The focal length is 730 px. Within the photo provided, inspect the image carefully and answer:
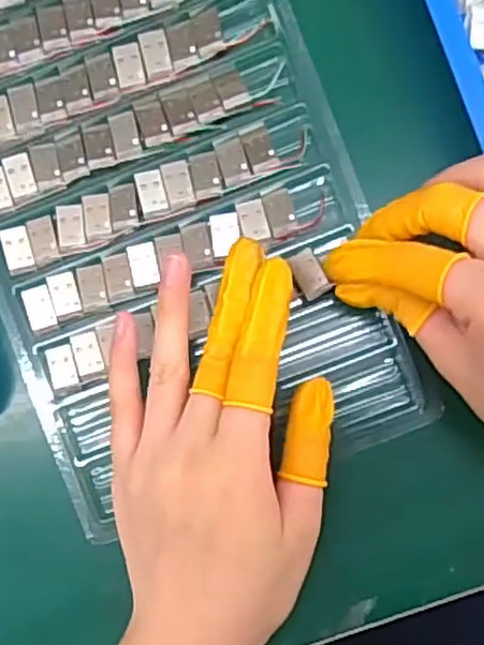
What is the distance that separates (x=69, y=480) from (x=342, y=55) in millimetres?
225

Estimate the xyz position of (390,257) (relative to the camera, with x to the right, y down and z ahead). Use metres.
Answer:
(0.055, -0.024, 0.278)

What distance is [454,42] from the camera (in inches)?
12.05

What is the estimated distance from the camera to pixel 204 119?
0.321 meters

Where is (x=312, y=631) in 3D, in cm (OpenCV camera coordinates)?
(3.1, 13.6, 31.1)

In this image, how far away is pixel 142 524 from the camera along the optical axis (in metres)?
0.278

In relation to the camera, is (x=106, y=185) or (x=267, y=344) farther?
(x=106, y=185)

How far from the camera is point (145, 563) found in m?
0.277

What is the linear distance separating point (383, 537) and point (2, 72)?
10.48 inches

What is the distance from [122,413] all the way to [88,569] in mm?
82

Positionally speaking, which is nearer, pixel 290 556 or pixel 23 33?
pixel 290 556

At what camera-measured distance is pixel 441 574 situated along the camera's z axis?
315 millimetres

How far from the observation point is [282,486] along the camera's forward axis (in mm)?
280

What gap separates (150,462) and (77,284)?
0.090 m

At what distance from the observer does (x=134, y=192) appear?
32.1cm

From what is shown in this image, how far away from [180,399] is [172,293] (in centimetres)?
4.2

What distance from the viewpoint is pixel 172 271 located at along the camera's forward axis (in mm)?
287

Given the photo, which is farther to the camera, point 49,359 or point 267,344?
point 49,359

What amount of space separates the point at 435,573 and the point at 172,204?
19.8 centimetres

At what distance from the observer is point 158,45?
324 millimetres

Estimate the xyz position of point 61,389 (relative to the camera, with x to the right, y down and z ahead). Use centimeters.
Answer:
(-8.0, 3.0, 31.6)
